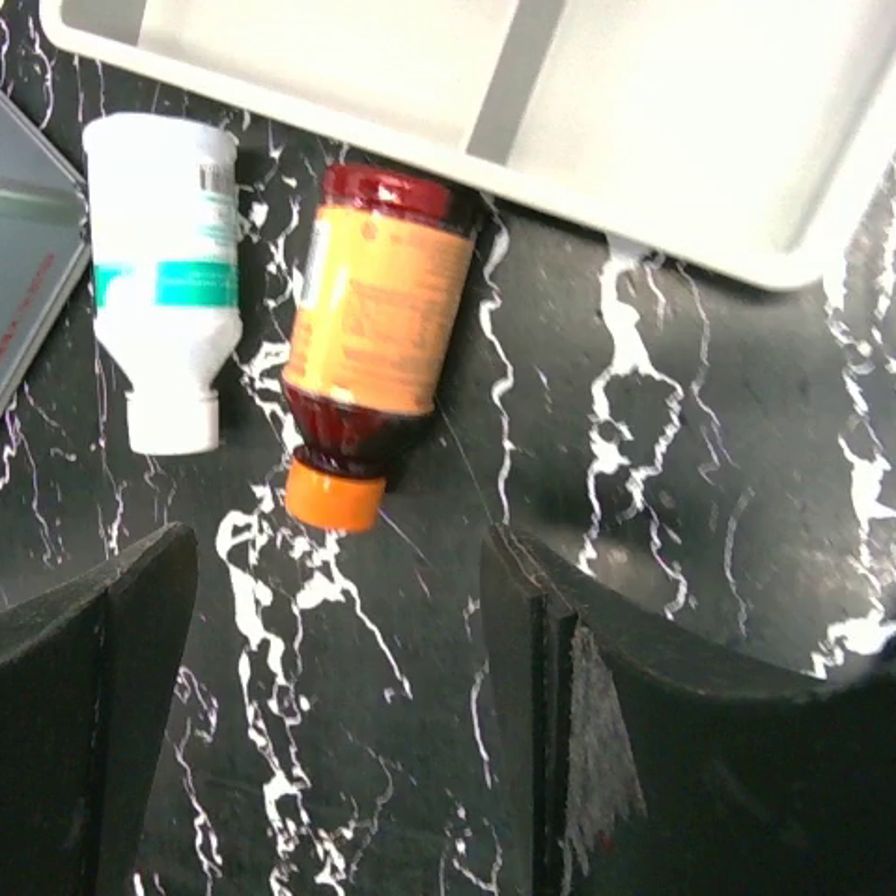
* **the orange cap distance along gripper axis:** 4cm.
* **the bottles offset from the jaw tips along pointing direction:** 7cm.
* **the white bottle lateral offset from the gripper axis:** Left: 5cm.
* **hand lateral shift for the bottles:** Right: 1cm.
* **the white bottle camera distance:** 21cm.
